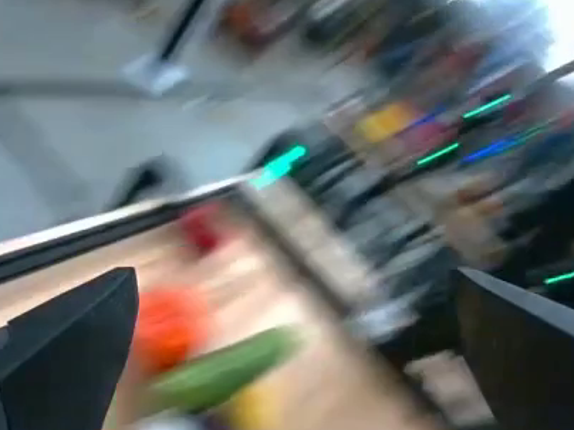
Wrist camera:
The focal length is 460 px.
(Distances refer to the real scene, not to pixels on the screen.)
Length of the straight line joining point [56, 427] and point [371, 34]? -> 502.8 cm
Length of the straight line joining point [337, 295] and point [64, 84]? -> 214.0 cm
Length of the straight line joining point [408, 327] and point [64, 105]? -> 207.1 cm
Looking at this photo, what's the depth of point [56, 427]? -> 7.0 cm
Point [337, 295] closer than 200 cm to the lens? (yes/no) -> yes
